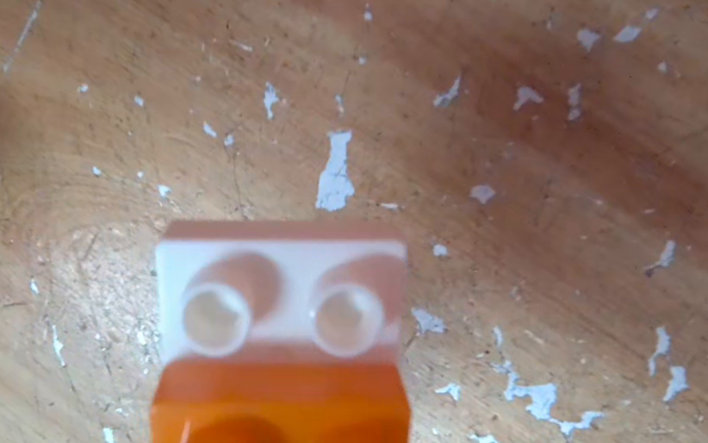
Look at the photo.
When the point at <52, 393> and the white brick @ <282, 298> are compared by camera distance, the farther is the point at <52, 393>.
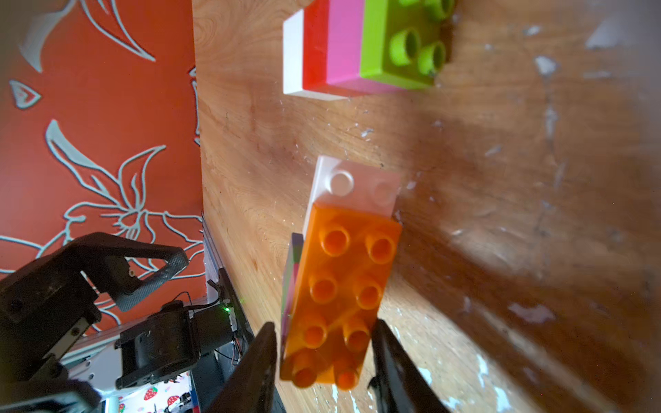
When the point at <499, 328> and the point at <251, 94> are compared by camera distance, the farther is the point at <251, 94>.
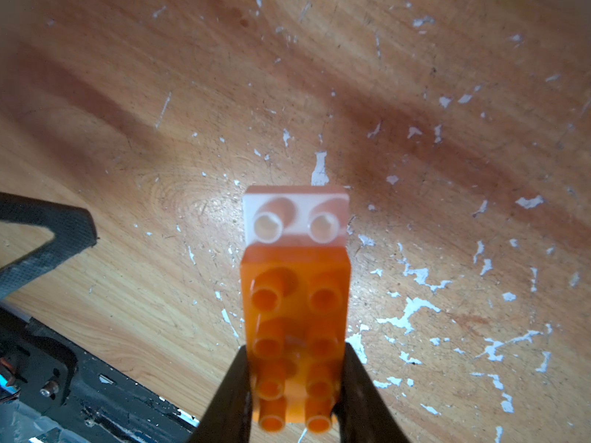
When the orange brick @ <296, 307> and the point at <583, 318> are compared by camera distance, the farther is the point at <583, 318>.
